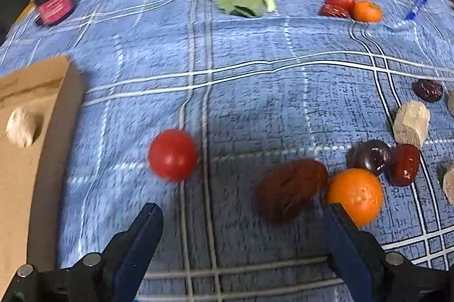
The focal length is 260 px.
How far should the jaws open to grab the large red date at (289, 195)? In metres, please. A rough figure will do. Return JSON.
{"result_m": 0.03}

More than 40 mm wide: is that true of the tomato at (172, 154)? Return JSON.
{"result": false}

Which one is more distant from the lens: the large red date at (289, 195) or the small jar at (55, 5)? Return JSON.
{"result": "small jar"}

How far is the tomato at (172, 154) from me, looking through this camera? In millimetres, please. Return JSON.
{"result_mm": 139}

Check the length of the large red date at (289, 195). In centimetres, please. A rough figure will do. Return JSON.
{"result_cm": 4}

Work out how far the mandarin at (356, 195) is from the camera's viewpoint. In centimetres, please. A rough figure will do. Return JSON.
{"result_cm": 12}

